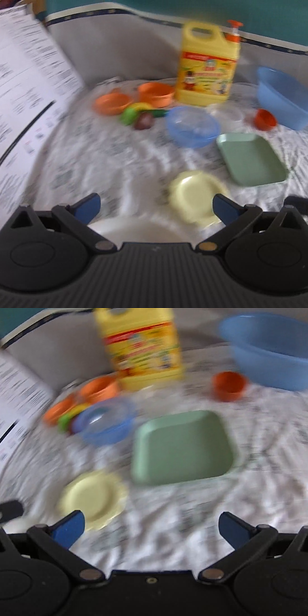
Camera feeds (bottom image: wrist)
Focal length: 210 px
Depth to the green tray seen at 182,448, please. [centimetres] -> 31.2 centimetres
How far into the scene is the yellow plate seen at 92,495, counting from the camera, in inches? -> 11.4 inches
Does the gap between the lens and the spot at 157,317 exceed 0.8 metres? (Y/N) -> N
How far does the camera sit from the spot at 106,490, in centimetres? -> 29.1 centimetres
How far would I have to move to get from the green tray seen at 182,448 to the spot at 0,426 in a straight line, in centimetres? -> 52.6 centimetres
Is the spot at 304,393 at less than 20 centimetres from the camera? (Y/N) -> N
